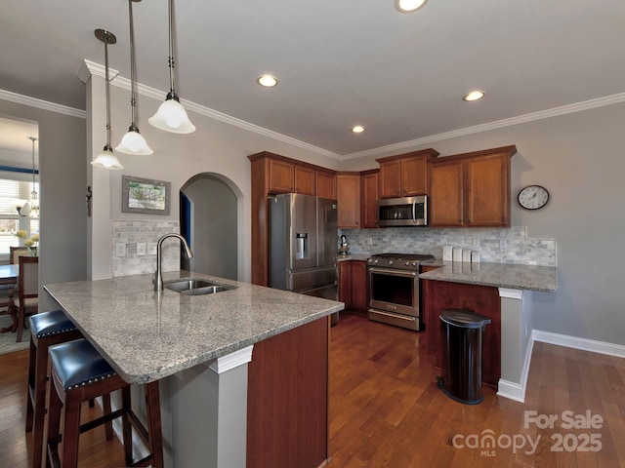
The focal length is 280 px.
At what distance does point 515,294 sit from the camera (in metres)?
2.09

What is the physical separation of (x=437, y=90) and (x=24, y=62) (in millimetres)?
3478

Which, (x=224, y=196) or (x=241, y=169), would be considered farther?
(x=224, y=196)

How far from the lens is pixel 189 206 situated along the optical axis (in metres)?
4.64

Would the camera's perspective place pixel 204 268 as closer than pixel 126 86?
No

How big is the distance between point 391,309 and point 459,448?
2.07 m

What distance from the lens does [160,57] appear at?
7.01ft

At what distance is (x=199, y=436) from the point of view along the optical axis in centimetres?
106

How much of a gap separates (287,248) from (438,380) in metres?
1.95

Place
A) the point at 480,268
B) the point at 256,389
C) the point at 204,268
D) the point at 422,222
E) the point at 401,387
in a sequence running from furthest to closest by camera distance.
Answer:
the point at 204,268, the point at 422,222, the point at 480,268, the point at 401,387, the point at 256,389

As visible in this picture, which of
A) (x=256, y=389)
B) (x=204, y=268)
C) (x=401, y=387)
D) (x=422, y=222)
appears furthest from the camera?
(x=204, y=268)

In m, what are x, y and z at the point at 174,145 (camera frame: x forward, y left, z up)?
(2.76, 1.37, 0.88)

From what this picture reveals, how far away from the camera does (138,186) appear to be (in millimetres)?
2479

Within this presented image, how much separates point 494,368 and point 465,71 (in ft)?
8.05

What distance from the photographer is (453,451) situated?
160 cm

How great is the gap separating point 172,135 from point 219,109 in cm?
62

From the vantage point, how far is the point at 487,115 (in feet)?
10.6

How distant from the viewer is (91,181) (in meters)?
2.29

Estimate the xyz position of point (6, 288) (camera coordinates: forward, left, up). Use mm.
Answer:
(4422, 4882, -864)

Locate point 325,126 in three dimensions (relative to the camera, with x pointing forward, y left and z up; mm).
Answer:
(3562, -169, 1386)

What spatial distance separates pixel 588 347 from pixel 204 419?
3.84 m

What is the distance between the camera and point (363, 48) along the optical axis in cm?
203

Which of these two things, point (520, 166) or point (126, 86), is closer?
point (126, 86)
